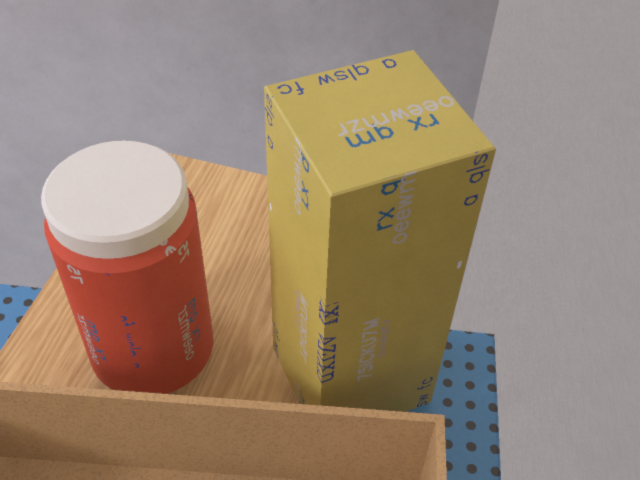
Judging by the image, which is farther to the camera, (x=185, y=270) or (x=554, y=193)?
(x=554, y=193)

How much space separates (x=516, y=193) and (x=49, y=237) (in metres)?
1.627

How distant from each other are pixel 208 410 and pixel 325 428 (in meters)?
0.056

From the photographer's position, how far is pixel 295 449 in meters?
0.394

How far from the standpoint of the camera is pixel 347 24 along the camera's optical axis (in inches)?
28.00

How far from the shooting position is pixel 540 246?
177.7 centimetres

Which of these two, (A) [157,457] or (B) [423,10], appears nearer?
(A) [157,457]

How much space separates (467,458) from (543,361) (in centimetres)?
120.6

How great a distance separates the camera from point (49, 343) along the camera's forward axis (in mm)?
475

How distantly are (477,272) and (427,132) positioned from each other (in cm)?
144.6

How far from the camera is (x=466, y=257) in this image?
357 millimetres

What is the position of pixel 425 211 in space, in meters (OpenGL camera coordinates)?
(0.042, 0.011, -0.319)

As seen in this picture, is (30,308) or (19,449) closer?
(19,449)

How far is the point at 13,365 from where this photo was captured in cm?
46.5

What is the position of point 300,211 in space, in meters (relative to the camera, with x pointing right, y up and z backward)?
(-0.008, 0.012, -0.333)

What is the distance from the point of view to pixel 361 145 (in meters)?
0.307

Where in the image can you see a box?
[369,228]

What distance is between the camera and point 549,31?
2329 mm
